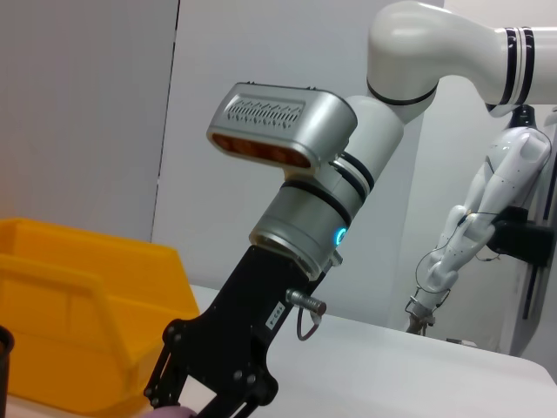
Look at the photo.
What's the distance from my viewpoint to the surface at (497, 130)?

223.4 centimeters.

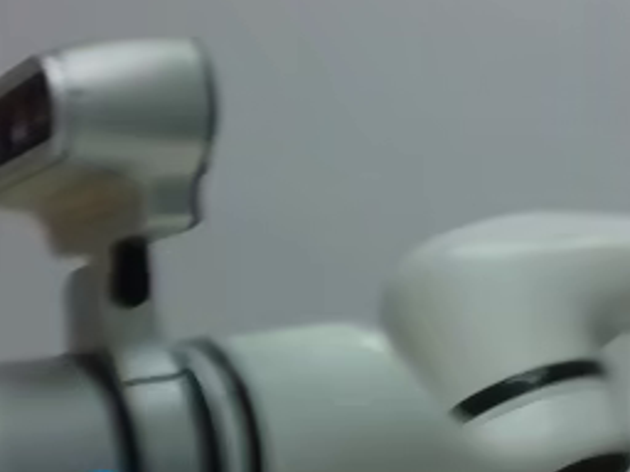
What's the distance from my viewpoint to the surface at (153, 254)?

88.9 centimeters.

